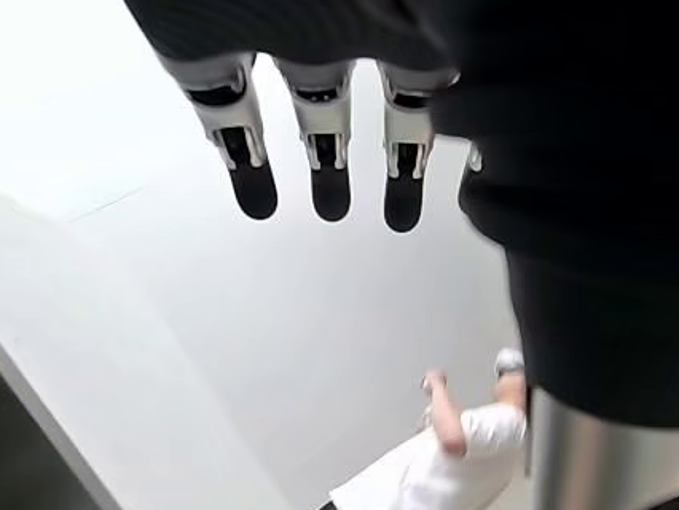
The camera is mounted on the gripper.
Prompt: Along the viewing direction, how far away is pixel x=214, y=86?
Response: 13.6 cm

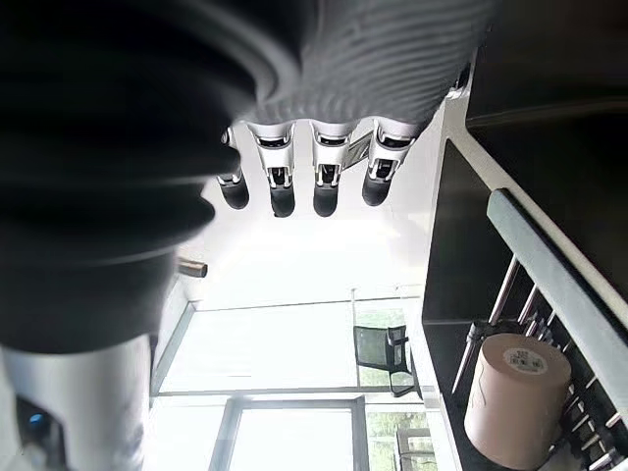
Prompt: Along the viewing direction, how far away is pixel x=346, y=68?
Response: 7.4 cm

